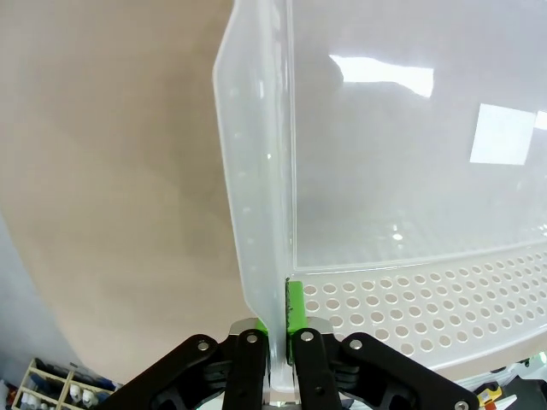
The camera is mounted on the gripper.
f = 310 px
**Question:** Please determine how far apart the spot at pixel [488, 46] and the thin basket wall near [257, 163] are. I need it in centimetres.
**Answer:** 14.0 centimetres

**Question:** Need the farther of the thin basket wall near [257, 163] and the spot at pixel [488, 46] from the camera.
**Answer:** the spot at pixel [488, 46]

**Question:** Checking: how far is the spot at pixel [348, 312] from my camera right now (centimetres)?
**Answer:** 17.1 centimetres

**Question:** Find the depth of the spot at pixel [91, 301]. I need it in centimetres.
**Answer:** 21.2 centimetres

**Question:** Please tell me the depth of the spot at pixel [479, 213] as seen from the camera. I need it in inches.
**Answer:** 6.8 inches

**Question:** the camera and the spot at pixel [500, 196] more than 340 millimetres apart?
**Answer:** no

